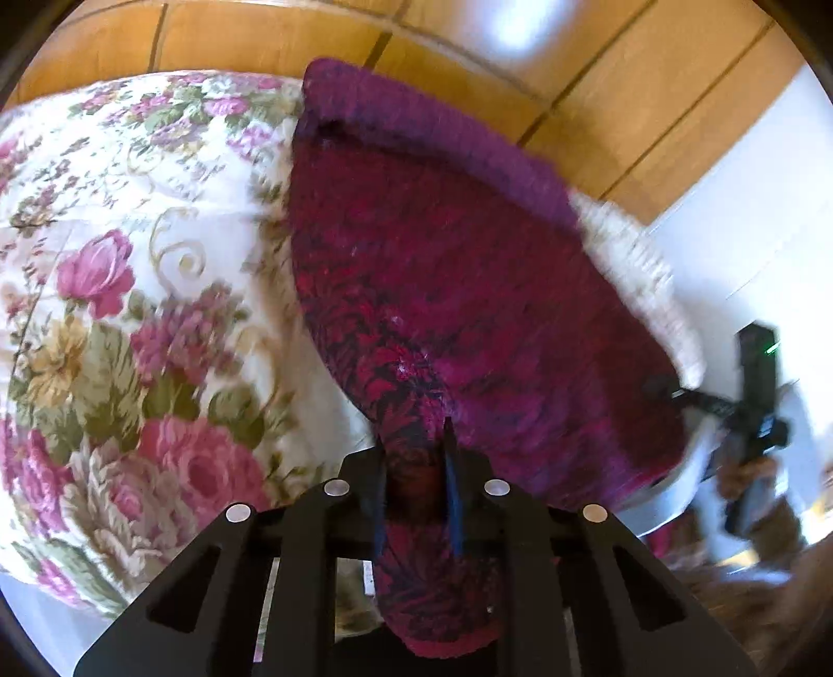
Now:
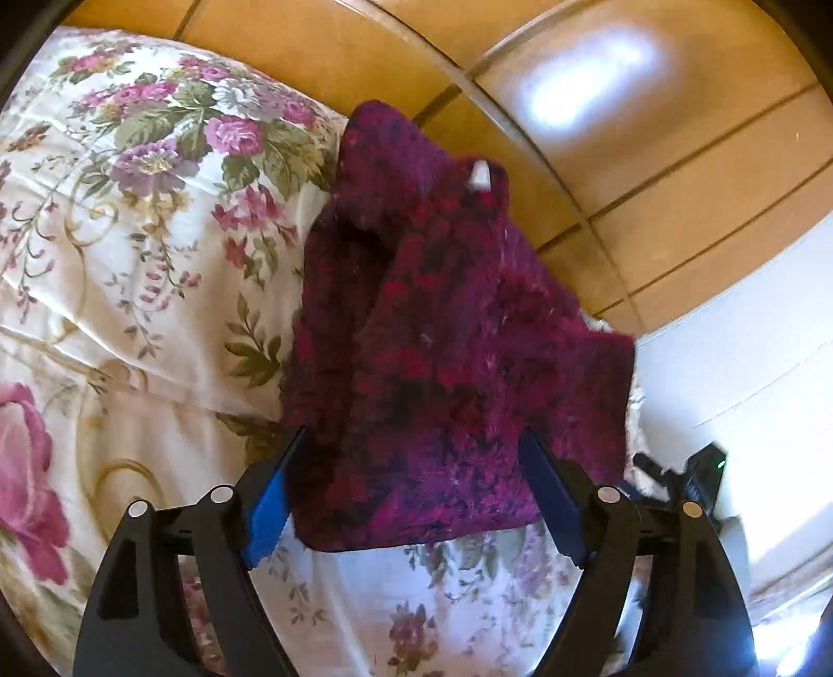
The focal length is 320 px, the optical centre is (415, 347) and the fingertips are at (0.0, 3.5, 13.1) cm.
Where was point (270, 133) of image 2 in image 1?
[251, 98]
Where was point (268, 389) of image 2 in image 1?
[276, 203]
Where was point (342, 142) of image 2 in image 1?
[303, 87]
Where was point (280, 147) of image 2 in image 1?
[261, 103]
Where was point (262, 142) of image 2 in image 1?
[248, 104]
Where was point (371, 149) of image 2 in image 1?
[323, 82]
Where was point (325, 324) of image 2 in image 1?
[311, 173]
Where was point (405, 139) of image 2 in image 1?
[347, 72]
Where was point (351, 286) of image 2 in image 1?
[326, 156]
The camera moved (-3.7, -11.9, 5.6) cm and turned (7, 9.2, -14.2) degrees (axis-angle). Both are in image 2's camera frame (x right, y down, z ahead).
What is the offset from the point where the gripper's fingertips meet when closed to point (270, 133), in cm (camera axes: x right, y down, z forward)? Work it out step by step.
Same point in image 1: (251, 98)
Lens distortion: too large to triangulate
Estimated depth: about 19.4 cm
Right of the camera: about -11.6 cm
Down from the camera: about -17.2 cm
Offset = (right, down, depth) - fingertips = (-11.6, -17.2, 19.4) - (0.0, 3.5, 13.1) = (-11.6, -20.7, 6.3) cm
Between the fingers? no
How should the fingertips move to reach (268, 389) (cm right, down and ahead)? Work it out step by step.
Same point in image 1: (276, 203)
Lens distortion: too large to triangulate
Estimated depth: about 12.9 cm
Right of the camera: about -6.5 cm
Down from the camera: about 1.9 cm
Offset = (right, down, depth) - fingertips = (-6.5, 1.9, 12.9) - (0.0, 3.5, 13.1) = (-6.5, -1.6, -0.2) cm
Between the fingers? no
